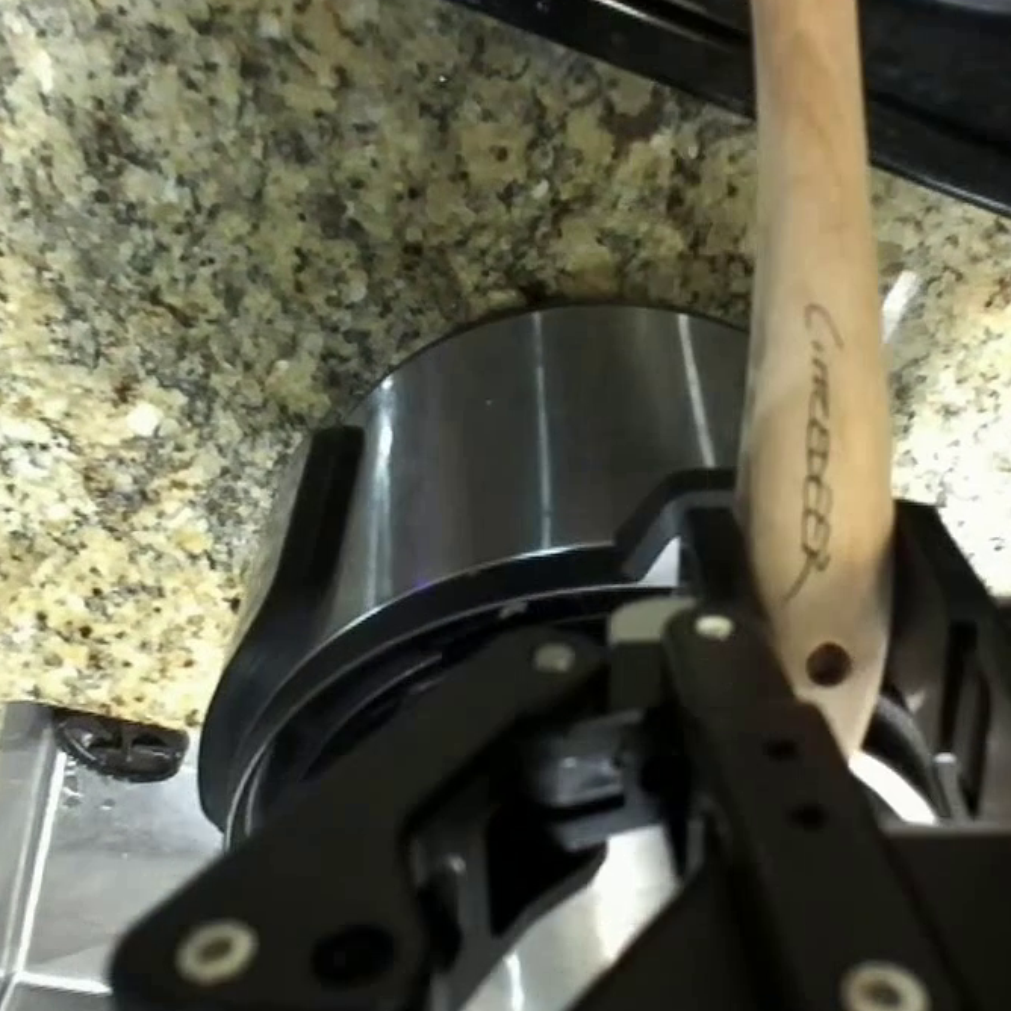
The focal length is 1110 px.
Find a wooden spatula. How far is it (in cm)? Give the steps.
Position in the image: (816, 456)
Edges: (751, 343), (881, 343)
Size in pixels = 881 - 751 = 130 px
True size ~ 1.9 cm
Distance from the camera = focal length * true size / size in pixels = 1110 * 1.9 / 130 = 16.2 cm
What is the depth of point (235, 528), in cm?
49.3
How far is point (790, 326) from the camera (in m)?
0.164
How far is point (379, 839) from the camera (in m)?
0.093
